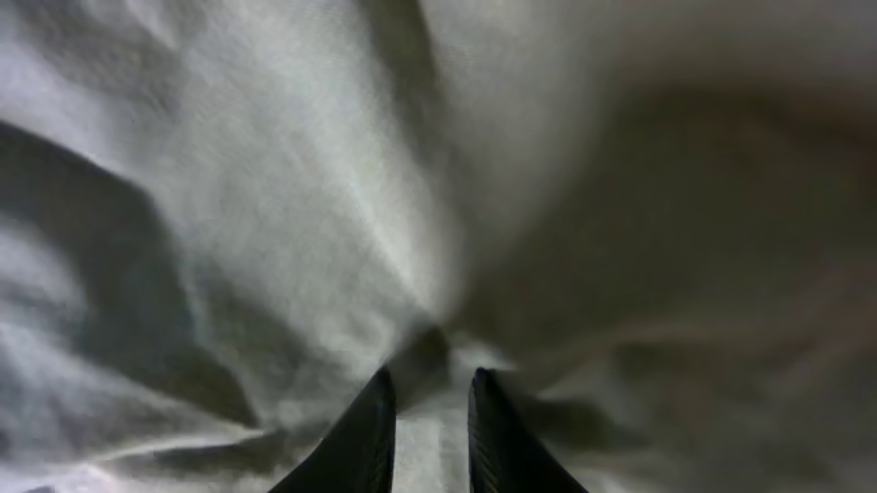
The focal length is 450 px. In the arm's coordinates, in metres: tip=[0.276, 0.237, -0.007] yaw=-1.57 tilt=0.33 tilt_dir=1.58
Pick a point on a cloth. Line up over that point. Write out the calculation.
Cloth: at (276, 193)
Spot straight below the gripper: (448, 377)
Offset right in the picture ≈ -0.041 m
Offset up in the picture ≈ 0.039 m
Picture right, in the arm's axes = (cos(yaw), sin(yaw)) = (cos(-1.57), sin(-1.57)) = (0.001, -1.000)
Picture up, in the arm's axes = (-sin(yaw), cos(yaw)) = (1.000, 0.001)
Move = offset right × picture right + offset up × picture up = -0.041 × (0.001, -1.000) + 0.039 × (1.000, 0.001) = (0.039, 0.041) m
Goal = tip + move = (0.276, 0.237) + (0.039, 0.041) = (0.315, 0.278) m
Distance to move = √(0.039² + 0.041²) = 0.057 m
Lined up before the move (within 0.02 m)? 0.057 ≥ 0.02, so no
